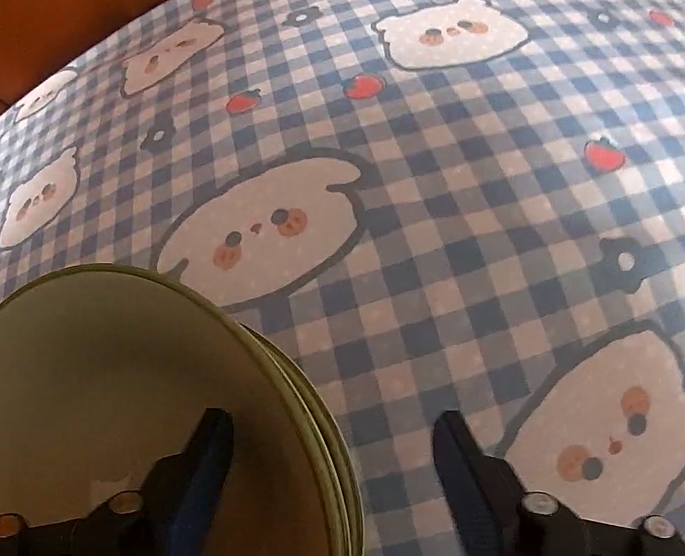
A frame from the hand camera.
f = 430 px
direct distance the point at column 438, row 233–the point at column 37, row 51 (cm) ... 47.1
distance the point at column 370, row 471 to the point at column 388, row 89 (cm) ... 20.4
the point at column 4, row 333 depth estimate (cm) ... 9.4
